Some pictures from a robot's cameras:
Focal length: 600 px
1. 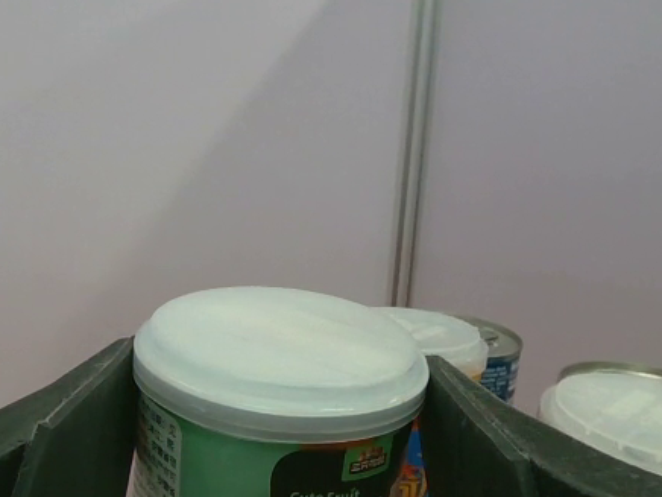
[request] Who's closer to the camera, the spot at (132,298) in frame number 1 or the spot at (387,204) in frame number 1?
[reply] the spot at (132,298) in frame number 1
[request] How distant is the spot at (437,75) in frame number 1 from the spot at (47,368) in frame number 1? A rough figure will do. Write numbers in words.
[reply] six hundred thirty-one millimetres
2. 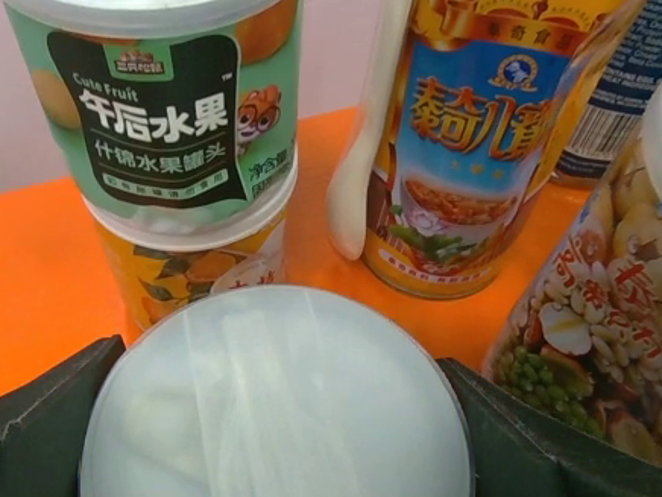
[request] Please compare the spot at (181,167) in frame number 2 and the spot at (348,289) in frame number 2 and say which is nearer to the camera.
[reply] the spot at (181,167) in frame number 2
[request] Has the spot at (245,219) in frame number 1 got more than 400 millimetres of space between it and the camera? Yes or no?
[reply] yes
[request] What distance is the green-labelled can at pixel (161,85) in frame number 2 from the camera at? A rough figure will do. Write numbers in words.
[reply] one hundred sixteen millimetres
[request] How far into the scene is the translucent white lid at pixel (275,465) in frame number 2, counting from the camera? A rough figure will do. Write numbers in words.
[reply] one hundred four millimetres
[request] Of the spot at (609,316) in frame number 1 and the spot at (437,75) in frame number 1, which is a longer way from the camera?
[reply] the spot at (437,75) in frame number 1
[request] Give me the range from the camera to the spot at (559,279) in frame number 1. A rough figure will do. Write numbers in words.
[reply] seven hundred sixty-seven millimetres
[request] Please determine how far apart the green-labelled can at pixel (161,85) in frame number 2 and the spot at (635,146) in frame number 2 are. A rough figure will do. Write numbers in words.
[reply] eighty-six millimetres
